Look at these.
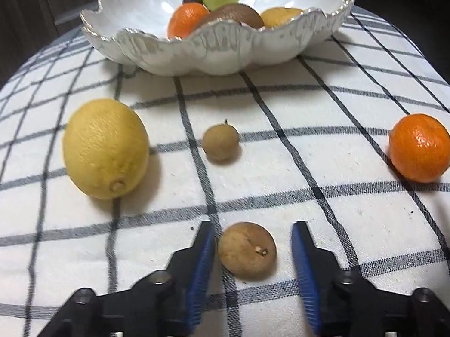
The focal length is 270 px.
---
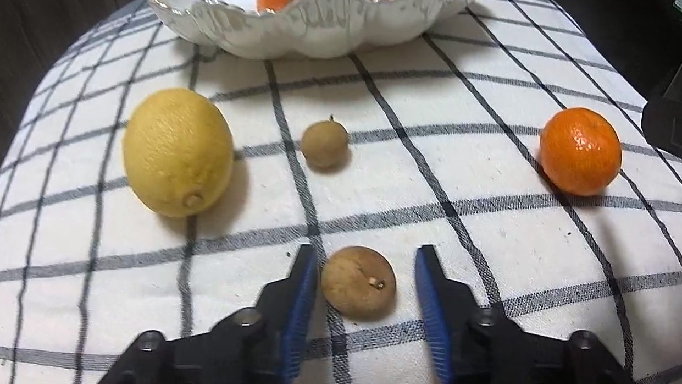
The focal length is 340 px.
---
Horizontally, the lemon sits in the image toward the left.
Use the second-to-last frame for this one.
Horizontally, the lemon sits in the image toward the left.
